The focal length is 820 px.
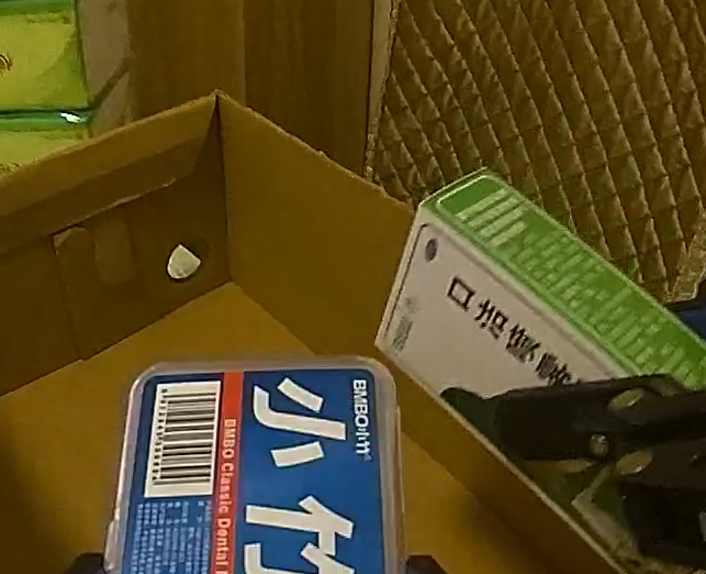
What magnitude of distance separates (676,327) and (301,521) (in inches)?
4.25

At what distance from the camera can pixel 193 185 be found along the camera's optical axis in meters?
0.43

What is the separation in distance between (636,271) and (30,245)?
0.54 meters

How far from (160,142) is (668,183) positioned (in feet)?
1.52

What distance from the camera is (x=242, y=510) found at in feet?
0.46

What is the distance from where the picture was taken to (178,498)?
0.464 feet

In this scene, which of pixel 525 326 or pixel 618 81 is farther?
pixel 618 81

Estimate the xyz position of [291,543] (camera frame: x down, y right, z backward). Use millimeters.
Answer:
(44, -10, -135)

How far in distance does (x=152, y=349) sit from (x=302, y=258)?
10.3 cm

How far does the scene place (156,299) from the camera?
0.46m

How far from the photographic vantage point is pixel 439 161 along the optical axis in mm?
868

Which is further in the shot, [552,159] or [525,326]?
[552,159]

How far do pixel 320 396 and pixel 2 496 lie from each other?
0.28 m

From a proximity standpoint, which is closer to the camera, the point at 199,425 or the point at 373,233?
the point at 199,425

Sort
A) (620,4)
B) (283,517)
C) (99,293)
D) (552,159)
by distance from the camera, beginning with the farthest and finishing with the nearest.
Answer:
(552,159), (620,4), (99,293), (283,517)

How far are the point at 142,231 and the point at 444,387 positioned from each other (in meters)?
0.25

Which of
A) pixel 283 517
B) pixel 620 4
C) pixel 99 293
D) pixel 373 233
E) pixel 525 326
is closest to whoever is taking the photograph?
pixel 283 517

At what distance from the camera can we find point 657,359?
18.3cm

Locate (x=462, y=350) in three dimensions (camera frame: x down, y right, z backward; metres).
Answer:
(0.016, 0.028, -0.210)

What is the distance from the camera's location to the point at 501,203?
0.21 metres

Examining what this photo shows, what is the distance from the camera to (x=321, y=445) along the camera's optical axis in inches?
5.86

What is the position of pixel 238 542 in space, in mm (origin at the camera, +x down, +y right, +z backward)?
(44, -19, -136)

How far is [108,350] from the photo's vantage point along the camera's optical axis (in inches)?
17.60
